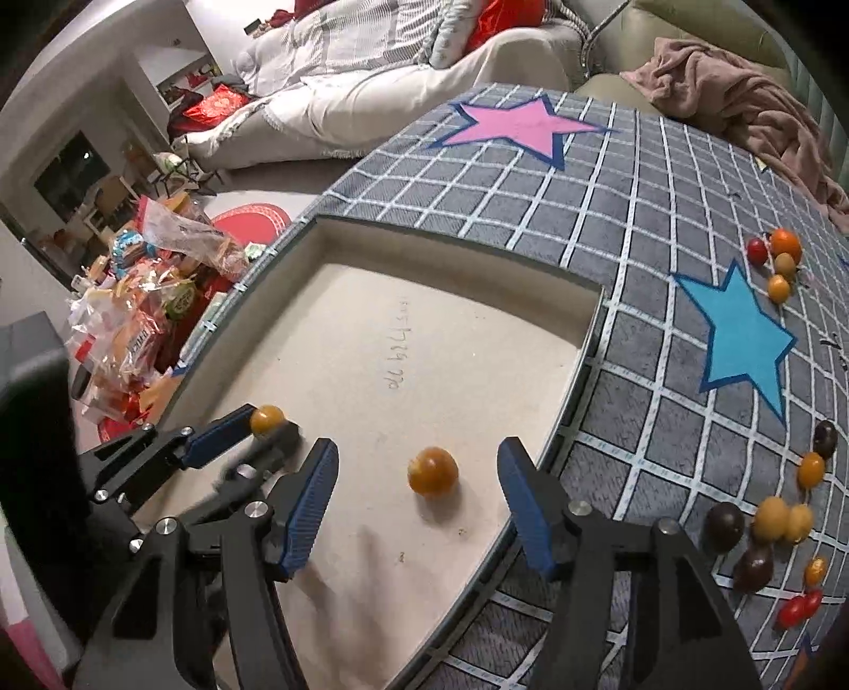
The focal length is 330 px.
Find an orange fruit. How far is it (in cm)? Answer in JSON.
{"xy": [433, 470], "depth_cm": 13.3}
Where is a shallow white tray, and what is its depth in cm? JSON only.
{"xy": [477, 339], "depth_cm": 17.7}
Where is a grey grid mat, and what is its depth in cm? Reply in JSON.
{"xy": [637, 223], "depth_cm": 19.3}
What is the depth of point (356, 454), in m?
0.162
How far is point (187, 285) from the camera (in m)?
0.471
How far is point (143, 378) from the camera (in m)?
0.425
